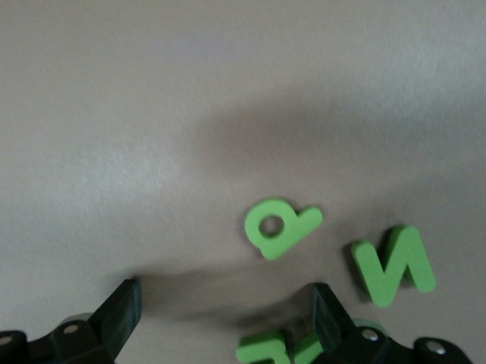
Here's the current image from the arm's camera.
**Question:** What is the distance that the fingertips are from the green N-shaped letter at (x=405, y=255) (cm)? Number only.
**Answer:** 9.4

